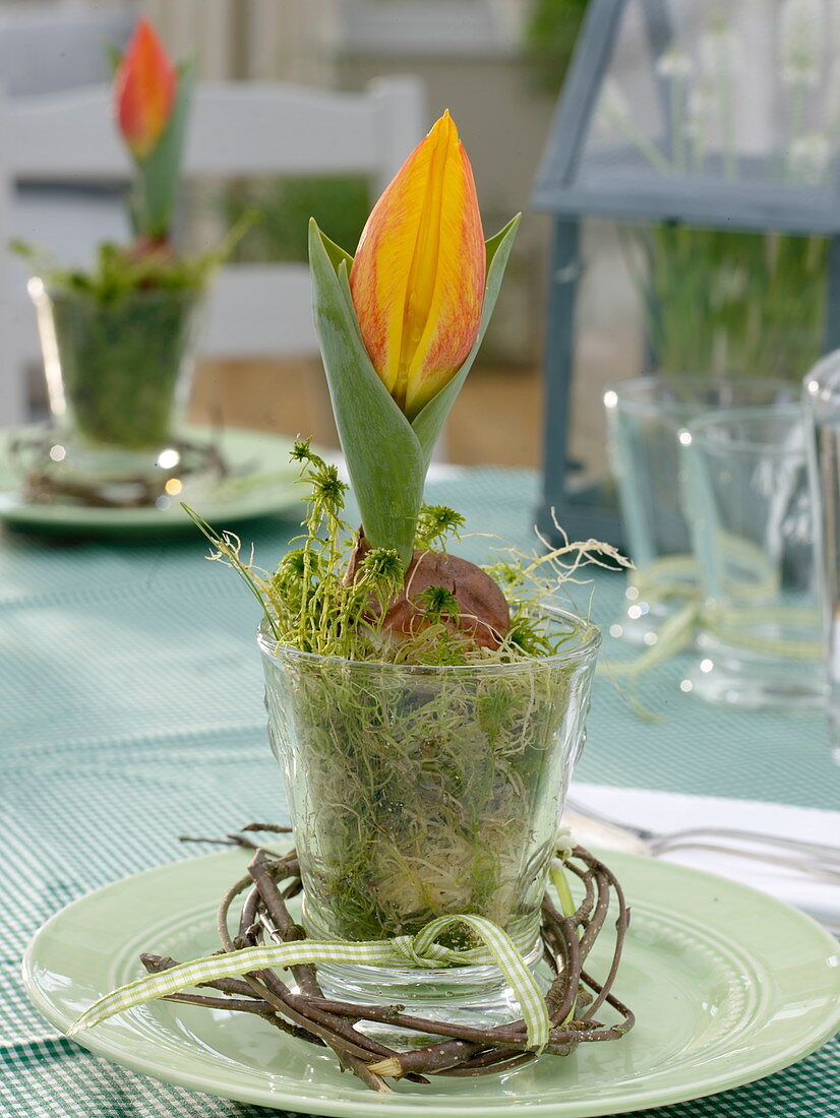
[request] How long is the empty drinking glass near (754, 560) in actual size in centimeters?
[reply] Approx. 11.9 centimetres.
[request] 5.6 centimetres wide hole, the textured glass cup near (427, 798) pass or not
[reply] No.
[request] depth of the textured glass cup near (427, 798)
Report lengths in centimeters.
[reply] Approx. 57.5 centimetres.
